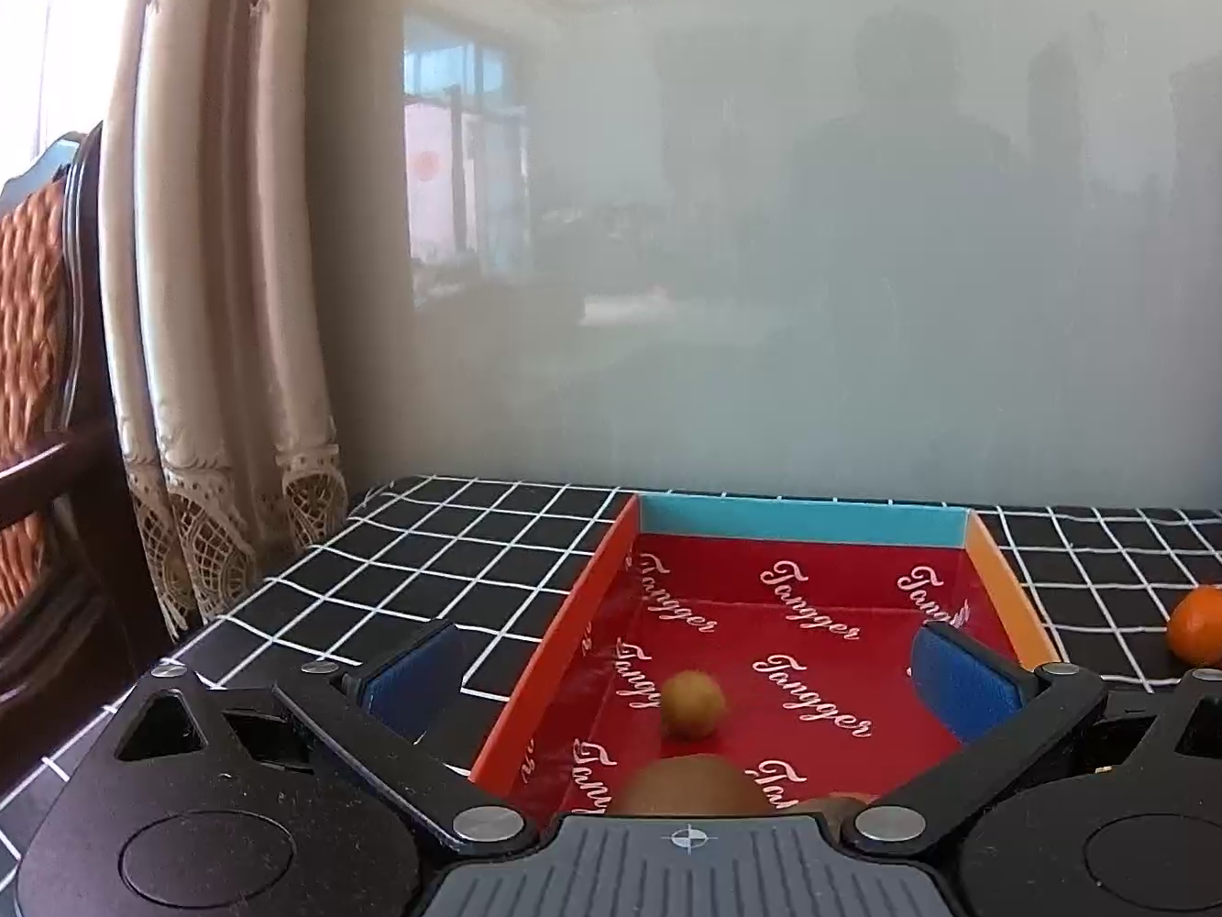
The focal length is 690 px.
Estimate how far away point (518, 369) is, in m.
0.54
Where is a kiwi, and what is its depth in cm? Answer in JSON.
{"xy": [691, 781], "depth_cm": 16.9}
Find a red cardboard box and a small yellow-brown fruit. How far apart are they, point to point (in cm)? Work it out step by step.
Red cardboard box: at (983, 560), depth: about 28.0 cm
Small yellow-brown fruit: at (691, 703), depth: about 24.2 cm
Difference in the image plane: about 13.6 cm
Depth difference = 28.0 - 24.2 = 3.8 cm
Distance = sqrt(difference in the image plane^2 + depth difference^2) = sqrt(13.6^2 + 3.8^2) = 14.1 cm
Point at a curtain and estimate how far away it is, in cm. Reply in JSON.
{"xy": [223, 240], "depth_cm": 45.4}
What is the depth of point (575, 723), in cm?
23.4
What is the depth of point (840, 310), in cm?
47.5
